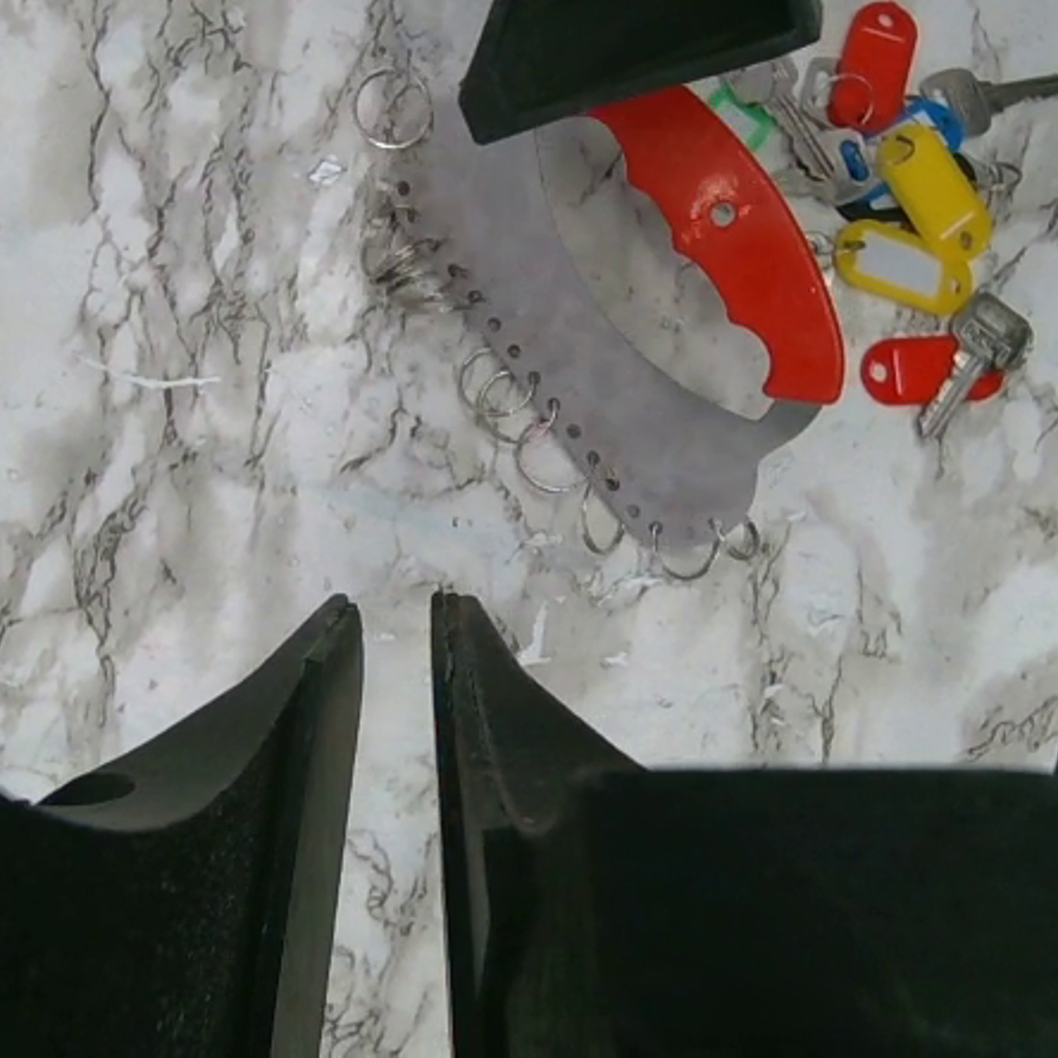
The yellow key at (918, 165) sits 29.4 centimeters from the camera.
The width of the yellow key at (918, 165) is 2.2 centimeters.
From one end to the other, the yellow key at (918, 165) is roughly 4.9 centimeters.
